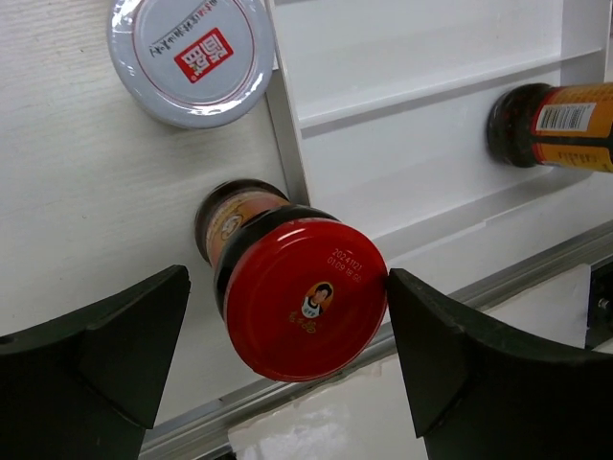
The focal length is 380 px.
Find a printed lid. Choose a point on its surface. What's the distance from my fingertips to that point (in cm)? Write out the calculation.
Where the fingertips would meet: at (285, 276), depth ≈ 14.9 cm
Printed lid: at (192, 59), depth ≈ 14.1 cm
Ahead = object depth - fingertip depth = 14.1 - 14.9 = -0.8 cm
Right of the fingertips ≈ -3.5 cm
Down from the fingertips ≈ -8.2 cm
Straight-line distance = √(ahead² + right² + down²) = √((-0.8)² + (-3.5)² + (-8.2)²) = 9.0 cm
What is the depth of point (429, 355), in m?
0.098
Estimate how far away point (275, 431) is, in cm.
31.5
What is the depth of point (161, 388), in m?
0.120
